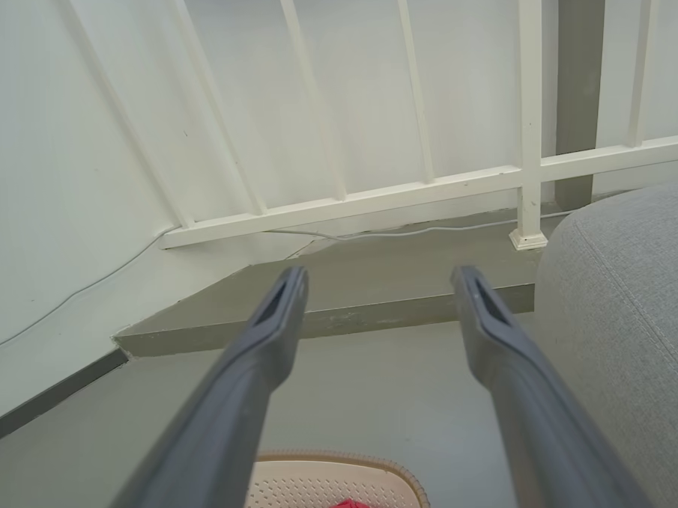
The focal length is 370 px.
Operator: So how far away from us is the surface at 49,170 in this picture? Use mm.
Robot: Roughly 766 mm.
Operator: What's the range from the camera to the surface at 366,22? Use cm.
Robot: Roughly 82.8 cm.
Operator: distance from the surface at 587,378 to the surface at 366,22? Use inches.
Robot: Roughly 33.4 in.
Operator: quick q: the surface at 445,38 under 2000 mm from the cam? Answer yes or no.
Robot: Yes.
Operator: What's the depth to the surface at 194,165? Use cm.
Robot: Roughly 92.4 cm.
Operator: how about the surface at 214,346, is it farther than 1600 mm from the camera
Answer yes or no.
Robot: No.
